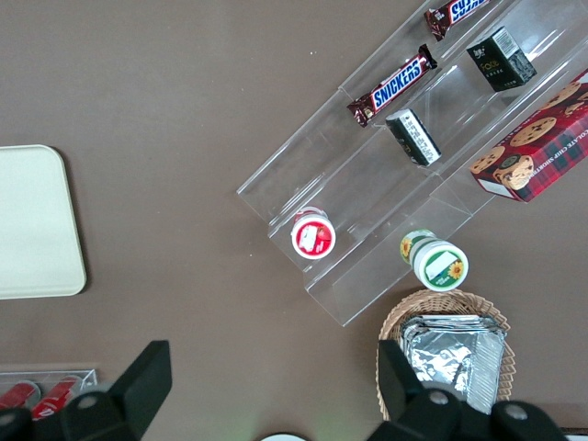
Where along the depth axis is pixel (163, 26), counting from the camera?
Somewhere near 0.528 meters.
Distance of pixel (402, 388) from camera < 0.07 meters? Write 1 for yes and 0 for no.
0
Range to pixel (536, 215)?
Pixel (536, 215) sits about 0.597 meters away.
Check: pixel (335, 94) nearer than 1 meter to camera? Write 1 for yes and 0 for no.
1
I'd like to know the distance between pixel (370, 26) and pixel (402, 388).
That's roughly 0.543 meters.
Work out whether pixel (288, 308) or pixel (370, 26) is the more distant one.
That would be pixel (288, 308).
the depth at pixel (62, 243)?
Somewhere near 0.598 meters.
